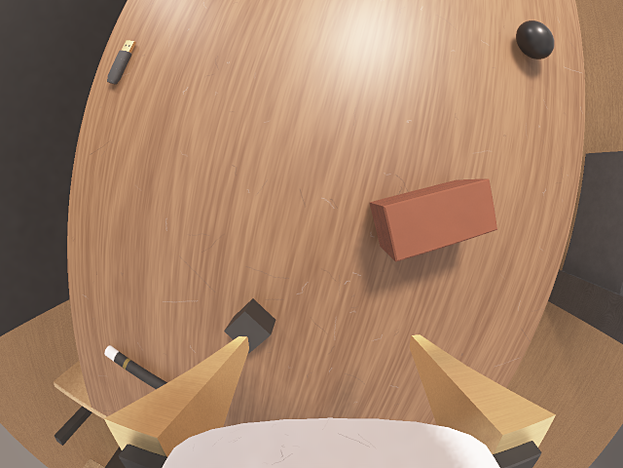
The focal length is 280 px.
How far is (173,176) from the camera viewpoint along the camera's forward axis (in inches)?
8.29

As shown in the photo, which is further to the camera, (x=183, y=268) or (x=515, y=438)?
(x=183, y=268)

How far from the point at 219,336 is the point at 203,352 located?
2.7cm

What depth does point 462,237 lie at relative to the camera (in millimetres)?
159

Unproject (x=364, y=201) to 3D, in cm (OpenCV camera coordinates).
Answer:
(4.0, -2.5, 20.8)

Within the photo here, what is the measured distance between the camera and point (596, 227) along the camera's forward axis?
2.784ft

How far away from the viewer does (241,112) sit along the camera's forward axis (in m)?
0.201

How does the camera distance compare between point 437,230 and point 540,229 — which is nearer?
point 437,230

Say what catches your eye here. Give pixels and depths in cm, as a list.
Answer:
- ball (534, 39): 14.7 cm
- cube (251, 325): 19.9 cm
- plug (121, 62): 18.6 cm
- block (433, 217): 15.8 cm
- marker (133, 368): 23.2 cm

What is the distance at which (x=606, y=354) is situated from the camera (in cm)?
113.6

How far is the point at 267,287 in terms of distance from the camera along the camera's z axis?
0.728 feet

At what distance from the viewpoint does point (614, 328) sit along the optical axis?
0.569m

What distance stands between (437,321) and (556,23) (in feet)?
1.196

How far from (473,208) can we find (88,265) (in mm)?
347

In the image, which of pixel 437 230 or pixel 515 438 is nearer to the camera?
pixel 515 438

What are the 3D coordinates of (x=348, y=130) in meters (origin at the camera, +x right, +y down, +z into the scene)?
(0.027, -0.078, 0.200)

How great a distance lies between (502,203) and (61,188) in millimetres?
737

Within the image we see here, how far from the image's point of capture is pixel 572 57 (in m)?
0.171
